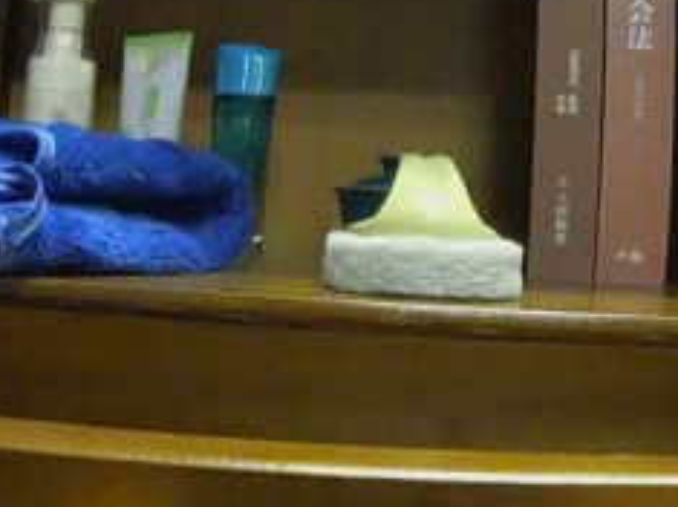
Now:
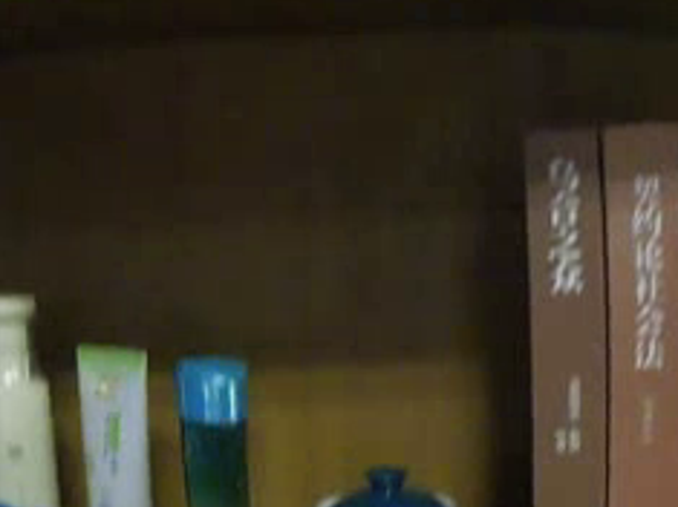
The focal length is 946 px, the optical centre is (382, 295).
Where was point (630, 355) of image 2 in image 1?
[624, 38]
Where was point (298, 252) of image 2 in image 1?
out of view
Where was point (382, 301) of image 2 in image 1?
[401, 43]
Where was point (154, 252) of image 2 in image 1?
out of view
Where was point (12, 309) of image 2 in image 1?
out of view
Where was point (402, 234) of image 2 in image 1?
out of view
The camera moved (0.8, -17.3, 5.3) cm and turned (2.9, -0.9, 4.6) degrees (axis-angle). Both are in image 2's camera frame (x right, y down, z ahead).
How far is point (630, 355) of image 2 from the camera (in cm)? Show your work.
Match in image 1: (624, 38)
Lens distortion: too large to triangulate
Estimated depth ~ 42.8 cm
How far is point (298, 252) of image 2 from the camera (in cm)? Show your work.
Match in image 1: out of view, so can't triangulate
Estimated depth ~ 59.1 cm
